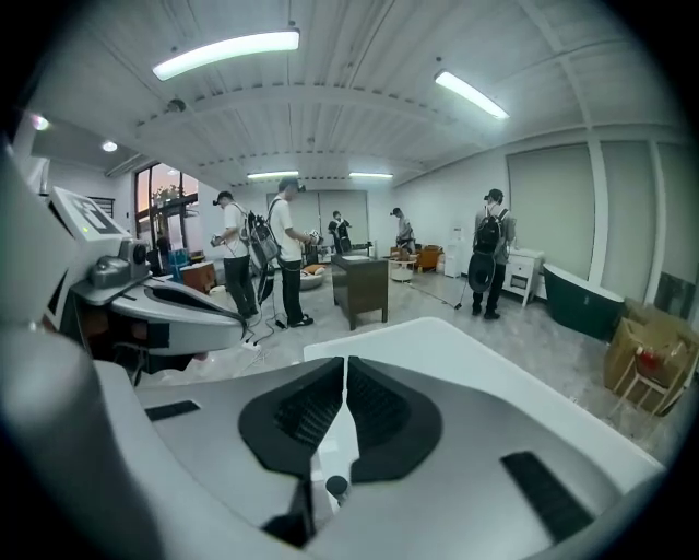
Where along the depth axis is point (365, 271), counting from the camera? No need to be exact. approx. 1.7 meters
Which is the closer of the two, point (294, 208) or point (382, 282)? point (382, 282)
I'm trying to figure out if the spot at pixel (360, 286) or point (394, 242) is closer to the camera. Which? the spot at pixel (360, 286)
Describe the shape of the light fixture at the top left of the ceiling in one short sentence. It is a long, narrow strip that looks slightly curved through the wide-angle lens.
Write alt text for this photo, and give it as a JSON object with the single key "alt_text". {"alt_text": "Fisheye view past a gripper's dark jaws into a bright white room where several people wearing headgear stand among scattered furniture."}
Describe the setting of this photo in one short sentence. It is a large indoor room with white walls, a ribbed white ceiling and a pale, shiny floor.
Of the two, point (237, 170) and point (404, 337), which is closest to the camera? point (404, 337)
